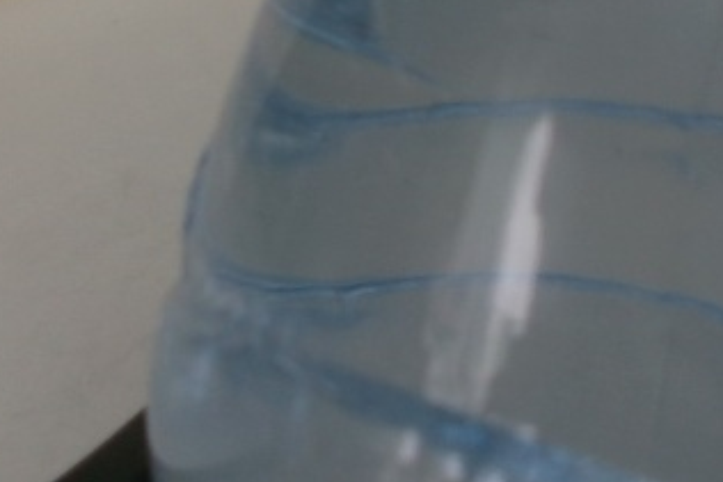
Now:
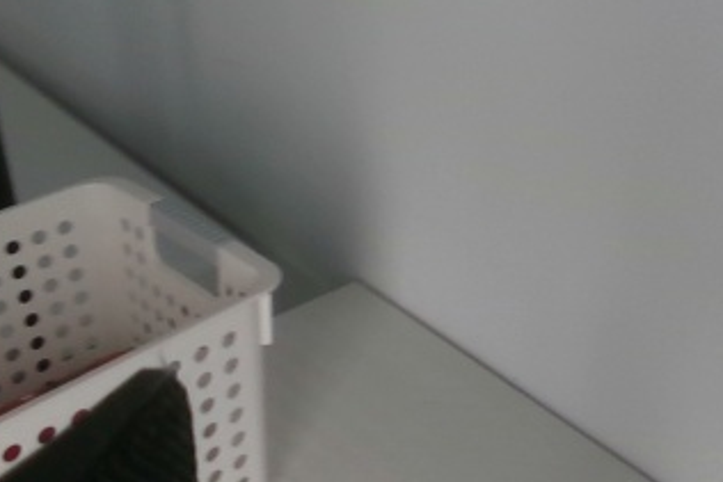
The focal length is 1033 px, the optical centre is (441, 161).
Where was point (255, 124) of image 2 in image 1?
out of view
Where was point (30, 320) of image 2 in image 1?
out of view
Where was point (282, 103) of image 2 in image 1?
out of view
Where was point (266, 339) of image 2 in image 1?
out of view
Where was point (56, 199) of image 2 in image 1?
out of view
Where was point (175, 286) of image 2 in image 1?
out of view
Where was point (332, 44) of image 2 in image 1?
out of view
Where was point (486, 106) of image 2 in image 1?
out of view
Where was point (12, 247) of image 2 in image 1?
out of view
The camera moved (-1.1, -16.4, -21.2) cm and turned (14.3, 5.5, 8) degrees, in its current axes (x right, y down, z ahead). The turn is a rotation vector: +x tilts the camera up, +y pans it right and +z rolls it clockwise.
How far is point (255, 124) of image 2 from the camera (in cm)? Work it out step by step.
In image 1: out of view, so can't triangulate
Depth by eye ≈ 79.7 cm
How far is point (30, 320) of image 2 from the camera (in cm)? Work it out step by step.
In image 1: out of view, so can't triangulate
Depth by eye ≈ 59.5 cm
